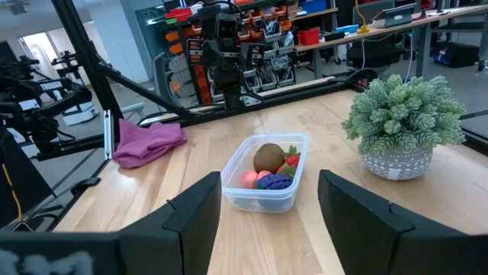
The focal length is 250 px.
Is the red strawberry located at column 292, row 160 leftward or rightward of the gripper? For the red strawberry located at column 292, row 160, it's right.
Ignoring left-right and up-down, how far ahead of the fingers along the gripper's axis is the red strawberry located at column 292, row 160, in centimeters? That'd be 29.0 centimeters.
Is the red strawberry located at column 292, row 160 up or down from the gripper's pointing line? Move the gripper down.
